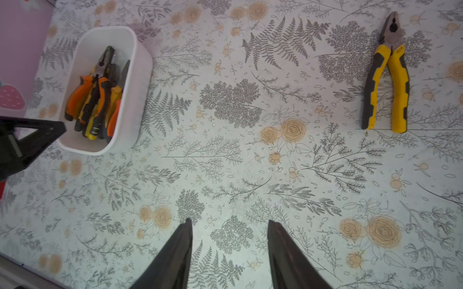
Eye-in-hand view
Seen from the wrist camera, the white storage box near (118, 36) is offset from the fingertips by 241 millimeters to the left.
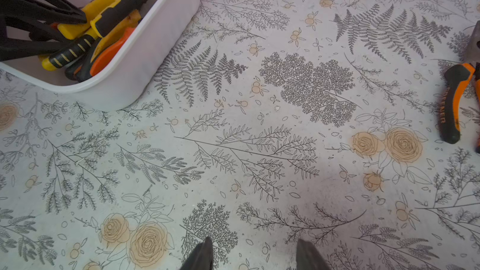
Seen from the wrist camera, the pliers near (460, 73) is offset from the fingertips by 235 millimeters to the right.
